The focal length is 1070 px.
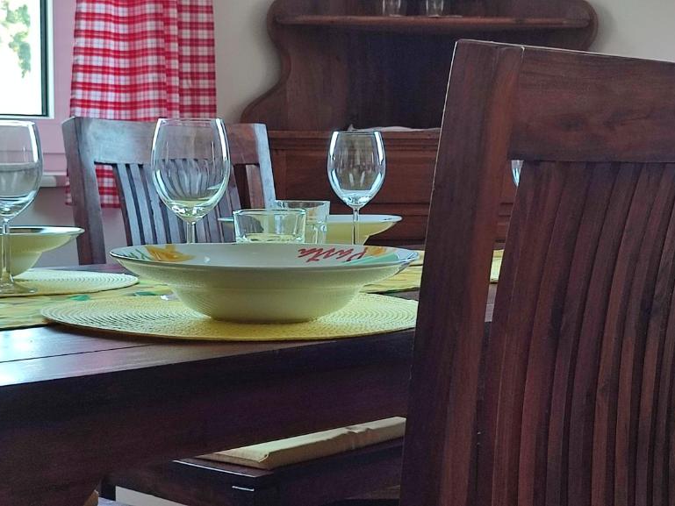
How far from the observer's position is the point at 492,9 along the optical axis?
3.06m

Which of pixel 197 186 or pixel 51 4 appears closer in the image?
pixel 197 186

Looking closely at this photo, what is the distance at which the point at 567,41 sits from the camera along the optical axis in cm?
306

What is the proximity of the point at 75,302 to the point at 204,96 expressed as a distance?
1935 mm

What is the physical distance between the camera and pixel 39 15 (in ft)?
9.05

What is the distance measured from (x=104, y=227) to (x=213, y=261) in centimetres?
194

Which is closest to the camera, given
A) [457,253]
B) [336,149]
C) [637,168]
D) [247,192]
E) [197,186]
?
[457,253]

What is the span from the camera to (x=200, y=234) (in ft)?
5.92

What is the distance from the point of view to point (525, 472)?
25.5 inches

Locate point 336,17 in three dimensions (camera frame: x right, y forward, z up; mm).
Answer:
(-2, 2866, 635)

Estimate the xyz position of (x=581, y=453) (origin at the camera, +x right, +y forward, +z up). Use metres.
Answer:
(0.16, 0.70, -0.13)

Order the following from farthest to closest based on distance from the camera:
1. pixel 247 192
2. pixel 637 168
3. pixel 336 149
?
pixel 247 192 > pixel 336 149 > pixel 637 168

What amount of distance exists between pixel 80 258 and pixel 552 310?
1.36 m

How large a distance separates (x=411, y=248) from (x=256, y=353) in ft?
3.32

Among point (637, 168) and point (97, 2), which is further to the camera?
point (97, 2)

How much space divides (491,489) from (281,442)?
2.48ft

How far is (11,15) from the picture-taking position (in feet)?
8.97

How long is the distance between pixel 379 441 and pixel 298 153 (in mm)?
1296

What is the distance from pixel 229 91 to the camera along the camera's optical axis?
2964 millimetres

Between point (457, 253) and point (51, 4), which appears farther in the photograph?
point (51, 4)

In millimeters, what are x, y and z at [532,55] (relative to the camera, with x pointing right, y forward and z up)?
(99, 539, 100)

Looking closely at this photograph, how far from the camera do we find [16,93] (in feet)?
9.12

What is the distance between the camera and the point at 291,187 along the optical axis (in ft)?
8.66
